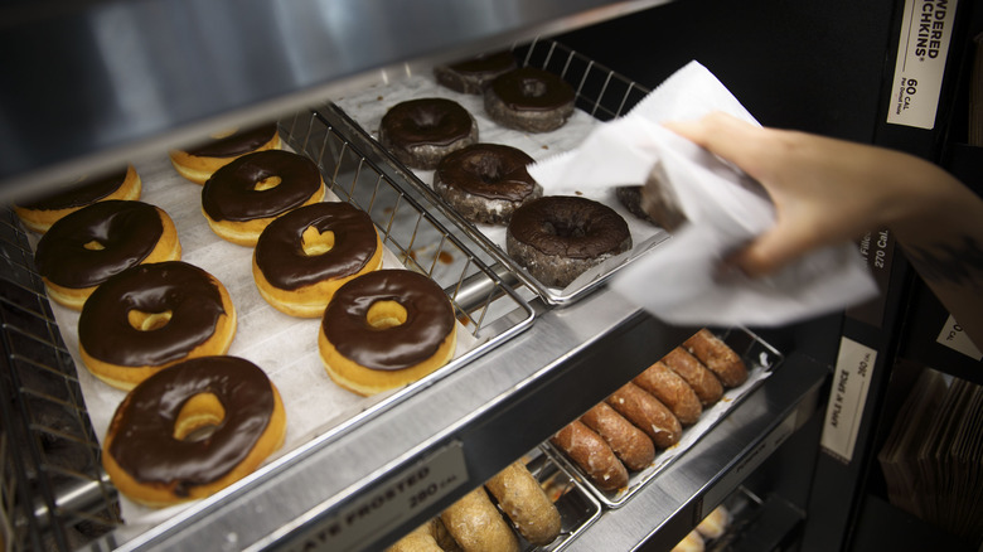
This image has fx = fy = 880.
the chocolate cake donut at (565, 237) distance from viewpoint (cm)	57.5
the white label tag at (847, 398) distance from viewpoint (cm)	65.9
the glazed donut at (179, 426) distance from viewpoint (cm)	45.7
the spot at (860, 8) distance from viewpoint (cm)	51.3
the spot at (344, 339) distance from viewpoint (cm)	48.2
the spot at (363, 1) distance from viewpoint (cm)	30.2
